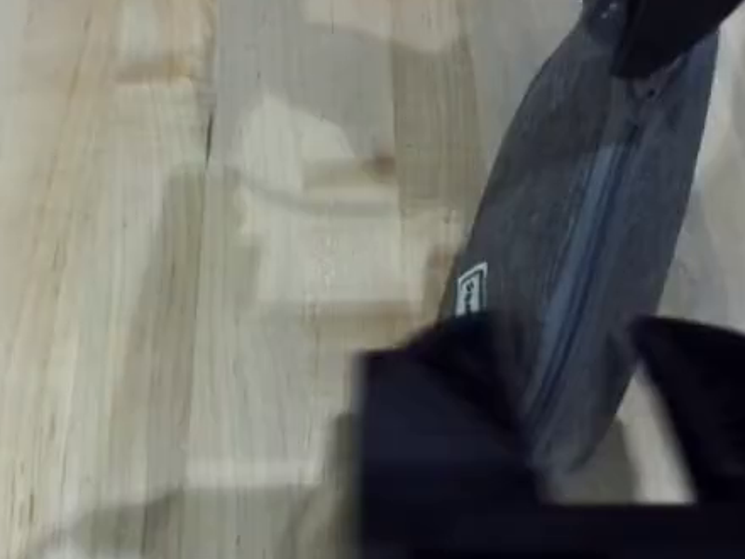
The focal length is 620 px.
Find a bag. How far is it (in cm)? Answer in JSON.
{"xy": [562, 260], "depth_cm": 19.2}
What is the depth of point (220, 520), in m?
0.237
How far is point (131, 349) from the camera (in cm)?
25.7
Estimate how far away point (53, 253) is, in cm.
26.8
